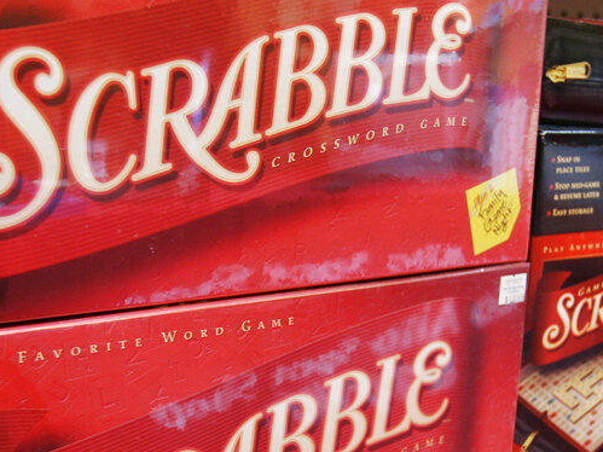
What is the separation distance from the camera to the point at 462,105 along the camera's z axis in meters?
0.68

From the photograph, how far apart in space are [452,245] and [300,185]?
169mm

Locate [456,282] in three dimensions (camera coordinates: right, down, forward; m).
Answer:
(0.14, 0.05, 0.69)

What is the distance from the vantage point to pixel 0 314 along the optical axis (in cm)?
50

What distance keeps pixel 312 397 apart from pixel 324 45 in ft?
0.94

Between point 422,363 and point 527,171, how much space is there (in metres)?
0.21

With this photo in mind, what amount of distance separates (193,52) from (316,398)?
30 cm

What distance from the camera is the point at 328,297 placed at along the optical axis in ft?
2.05

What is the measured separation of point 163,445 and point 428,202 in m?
0.30

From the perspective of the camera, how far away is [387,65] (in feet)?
2.07

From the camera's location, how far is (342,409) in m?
0.65

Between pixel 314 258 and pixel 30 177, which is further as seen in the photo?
pixel 314 258

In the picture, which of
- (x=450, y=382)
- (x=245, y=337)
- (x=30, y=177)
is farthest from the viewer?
(x=450, y=382)

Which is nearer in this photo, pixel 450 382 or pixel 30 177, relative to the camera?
pixel 30 177

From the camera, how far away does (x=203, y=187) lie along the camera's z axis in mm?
562

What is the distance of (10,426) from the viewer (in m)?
0.51

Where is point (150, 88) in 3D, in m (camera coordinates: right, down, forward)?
(-0.11, -0.10, 0.53)

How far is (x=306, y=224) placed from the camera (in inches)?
24.0

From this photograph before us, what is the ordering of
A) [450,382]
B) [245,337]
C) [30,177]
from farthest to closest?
[450,382], [245,337], [30,177]

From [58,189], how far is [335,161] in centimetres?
22

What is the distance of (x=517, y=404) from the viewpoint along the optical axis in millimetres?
769

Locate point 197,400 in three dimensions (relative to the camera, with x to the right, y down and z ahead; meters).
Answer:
(-0.08, 0.14, 0.58)
